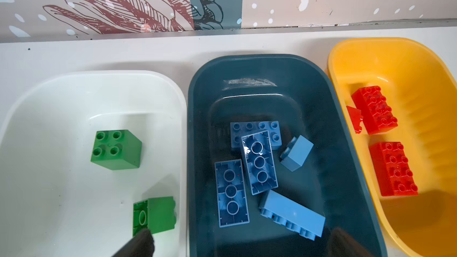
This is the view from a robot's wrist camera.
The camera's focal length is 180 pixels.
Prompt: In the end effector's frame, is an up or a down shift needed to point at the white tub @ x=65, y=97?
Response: Up.

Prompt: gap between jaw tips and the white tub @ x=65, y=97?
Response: 9.3 inches.

